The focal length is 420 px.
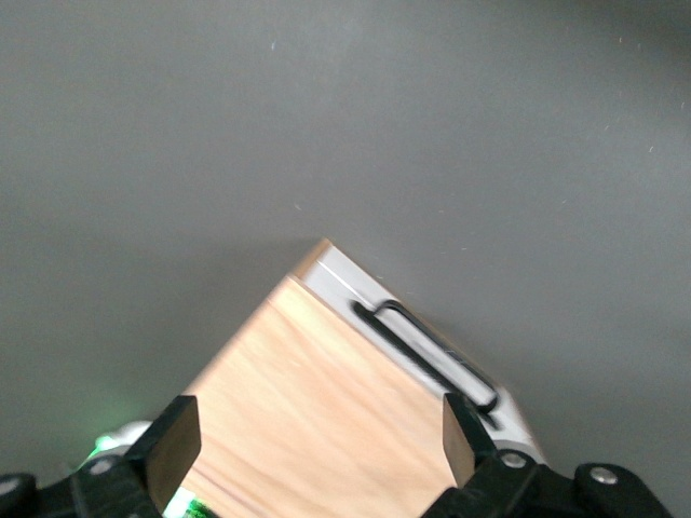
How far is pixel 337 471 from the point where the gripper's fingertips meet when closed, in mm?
285

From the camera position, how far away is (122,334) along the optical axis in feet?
2.106

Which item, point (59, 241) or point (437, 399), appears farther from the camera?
point (59, 241)

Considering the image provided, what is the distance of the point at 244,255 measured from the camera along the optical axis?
1.947 feet

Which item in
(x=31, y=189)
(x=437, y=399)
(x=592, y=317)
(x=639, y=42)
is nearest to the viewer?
(x=437, y=399)

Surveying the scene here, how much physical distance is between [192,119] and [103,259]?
25.1 centimetres

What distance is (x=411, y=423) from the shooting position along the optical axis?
0.389 m

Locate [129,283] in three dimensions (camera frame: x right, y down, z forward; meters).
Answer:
(-0.328, 0.029, 0.621)

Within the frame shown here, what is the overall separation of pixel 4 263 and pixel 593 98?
0.857 metres

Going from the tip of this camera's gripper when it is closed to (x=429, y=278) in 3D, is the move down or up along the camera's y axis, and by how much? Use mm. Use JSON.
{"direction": "up", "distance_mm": 41}

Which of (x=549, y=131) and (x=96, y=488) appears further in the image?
(x=549, y=131)

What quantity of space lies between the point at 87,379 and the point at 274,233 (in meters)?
0.400

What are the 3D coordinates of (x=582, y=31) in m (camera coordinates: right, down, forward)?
(0.275, -0.273, 0.488)

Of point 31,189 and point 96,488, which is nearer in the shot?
point 96,488

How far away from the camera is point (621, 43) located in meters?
0.487

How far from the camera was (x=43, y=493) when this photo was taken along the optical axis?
103 millimetres

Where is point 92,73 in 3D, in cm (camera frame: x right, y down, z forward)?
(-34.4, -25.5, 55.6)

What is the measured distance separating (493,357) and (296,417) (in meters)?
0.319

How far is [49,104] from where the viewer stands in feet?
1.874

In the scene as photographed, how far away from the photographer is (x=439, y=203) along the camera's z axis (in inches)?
21.67

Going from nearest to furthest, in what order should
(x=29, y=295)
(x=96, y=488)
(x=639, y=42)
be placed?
1. (x=96, y=488)
2. (x=639, y=42)
3. (x=29, y=295)

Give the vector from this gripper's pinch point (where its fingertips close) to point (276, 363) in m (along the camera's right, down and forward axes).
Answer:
(-0.057, 0.031, 0.226)

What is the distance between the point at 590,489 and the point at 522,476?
14 millimetres

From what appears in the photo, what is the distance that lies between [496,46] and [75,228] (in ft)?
2.055

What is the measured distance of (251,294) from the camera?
1.988ft

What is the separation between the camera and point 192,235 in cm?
59.4

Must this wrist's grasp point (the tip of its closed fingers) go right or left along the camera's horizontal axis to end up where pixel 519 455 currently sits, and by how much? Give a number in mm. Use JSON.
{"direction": "right", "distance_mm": 54}
